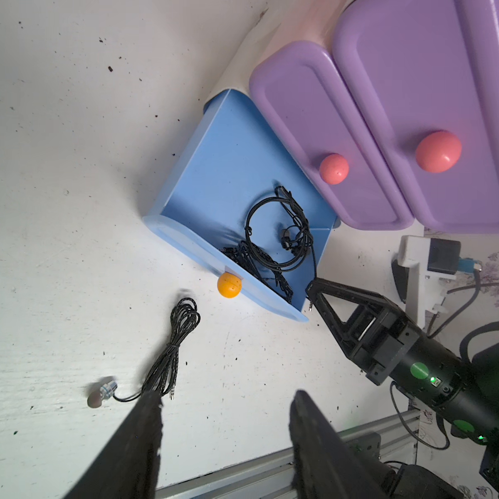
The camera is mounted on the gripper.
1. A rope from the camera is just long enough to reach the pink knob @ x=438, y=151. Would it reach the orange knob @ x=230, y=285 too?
no
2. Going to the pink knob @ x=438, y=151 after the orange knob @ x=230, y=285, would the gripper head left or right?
right
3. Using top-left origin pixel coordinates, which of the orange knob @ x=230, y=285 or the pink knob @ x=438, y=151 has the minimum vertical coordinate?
the pink knob
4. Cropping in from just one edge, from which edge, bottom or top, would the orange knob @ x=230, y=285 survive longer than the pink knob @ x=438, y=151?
top
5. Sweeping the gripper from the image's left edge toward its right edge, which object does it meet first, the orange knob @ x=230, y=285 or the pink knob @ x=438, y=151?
the orange knob
